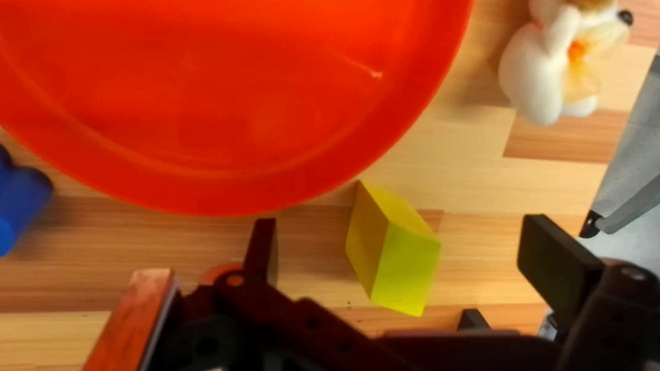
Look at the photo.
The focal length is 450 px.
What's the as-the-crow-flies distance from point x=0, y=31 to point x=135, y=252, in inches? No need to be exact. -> 4
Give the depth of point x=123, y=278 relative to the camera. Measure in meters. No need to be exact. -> 0.21
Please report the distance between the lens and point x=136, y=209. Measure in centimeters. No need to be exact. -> 19
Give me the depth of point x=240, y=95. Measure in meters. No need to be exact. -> 0.18
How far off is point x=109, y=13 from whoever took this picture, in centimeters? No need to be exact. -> 16
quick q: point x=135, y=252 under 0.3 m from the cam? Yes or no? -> Yes.
